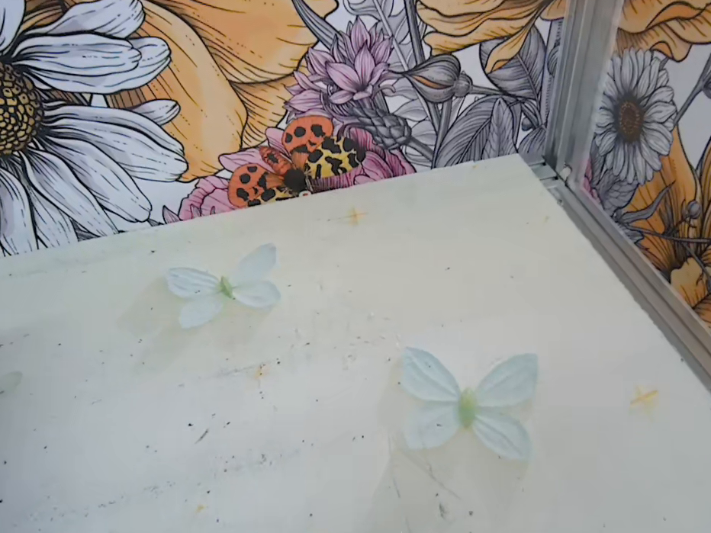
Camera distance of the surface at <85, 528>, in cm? 32.7 centimeters
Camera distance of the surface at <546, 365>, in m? 0.376 meters
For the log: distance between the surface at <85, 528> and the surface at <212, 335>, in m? 0.156 meters
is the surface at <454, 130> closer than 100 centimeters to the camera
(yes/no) Yes
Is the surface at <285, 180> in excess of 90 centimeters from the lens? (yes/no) No
